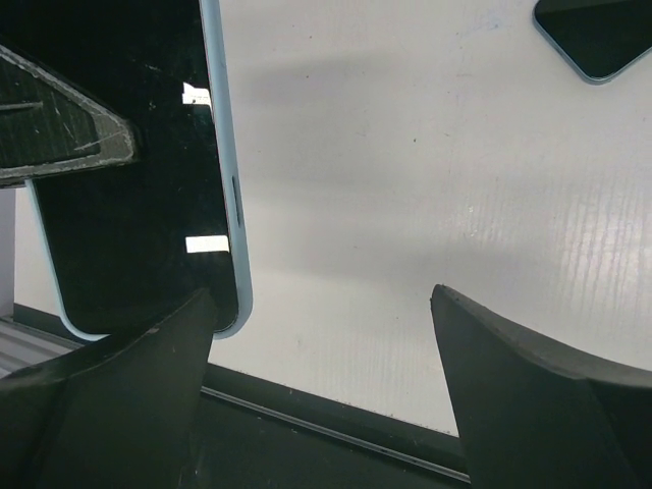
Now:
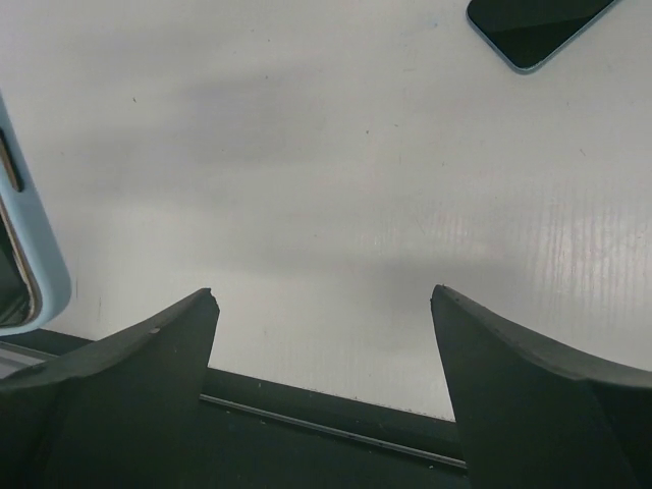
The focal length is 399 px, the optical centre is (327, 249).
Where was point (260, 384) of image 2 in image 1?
[292, 392]
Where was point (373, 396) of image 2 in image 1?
[409, 414]
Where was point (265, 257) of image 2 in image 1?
[301, 265]
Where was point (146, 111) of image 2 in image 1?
hidden
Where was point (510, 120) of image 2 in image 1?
[575, 135]
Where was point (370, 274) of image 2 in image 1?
[411, 290]
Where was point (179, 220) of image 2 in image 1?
hidden
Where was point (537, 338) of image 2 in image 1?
on the gripper
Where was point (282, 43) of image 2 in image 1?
[325, 40]
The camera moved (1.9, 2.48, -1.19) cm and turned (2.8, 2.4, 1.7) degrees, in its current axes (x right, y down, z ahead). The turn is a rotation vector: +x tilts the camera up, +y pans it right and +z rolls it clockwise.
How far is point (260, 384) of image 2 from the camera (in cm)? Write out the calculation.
Same point in image 1: (292, 392)
Lens distortion: small
Without the rotation = (292, 392) rotated by (-2.8, -2.4, -1.7) degrees = (279, 416)
Parallax in y = 416 - 384 = 32 px
Pixels from centre = 416 - 249 = 167 px
Depth = (focal length × move down - pixels from centre × move ahead) / parallax = (399 × 2.48 - 167 × (-1.19)) / 32 = (989.52 - (-198.73)) / 32 = 1188.25 / 32 = 37.1 cm
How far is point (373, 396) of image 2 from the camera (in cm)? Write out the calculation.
Same point in image 1: (409, 414)
Lens distortion: small
Without the rotation = (409, 414) rotated by (-2.8, -2.4, -1.7) degrees = (398, 434)
Parallax in y = 434 - 396 = 38 px
Pixels from centre = 434 - 249 = 185 px
Depth = (focal length × move down - pixels from centre × move ahead) / parallax = (399 × 2.48 - 185 × (-1.19)) / 38 = (989.52 - (-220.15)) / 38 = 1209.67 / 38 = 31.8 cm
